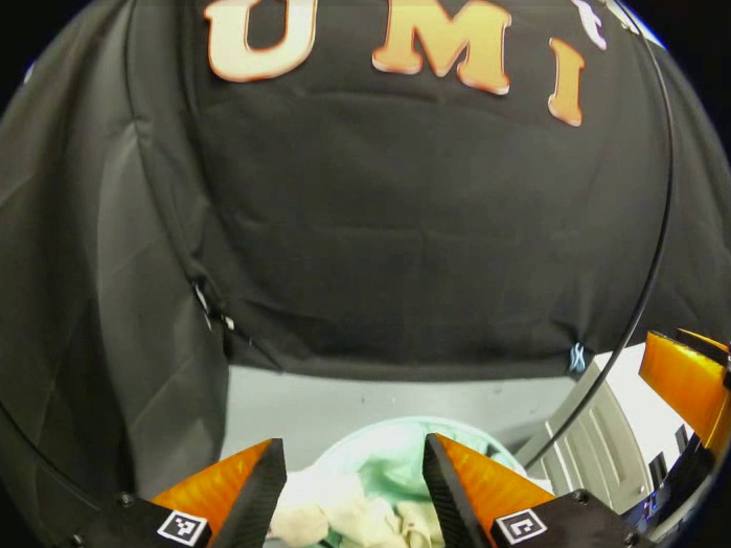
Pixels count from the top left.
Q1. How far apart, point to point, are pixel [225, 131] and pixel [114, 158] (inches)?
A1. about 12.8 inches

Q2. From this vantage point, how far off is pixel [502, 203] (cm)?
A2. about 77.0 centimeters

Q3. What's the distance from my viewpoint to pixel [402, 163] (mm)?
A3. about 715 millimeters

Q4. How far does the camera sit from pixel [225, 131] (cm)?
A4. about 65.9 centimeters

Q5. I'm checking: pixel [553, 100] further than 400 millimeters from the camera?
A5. yes

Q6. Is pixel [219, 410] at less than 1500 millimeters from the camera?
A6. yes

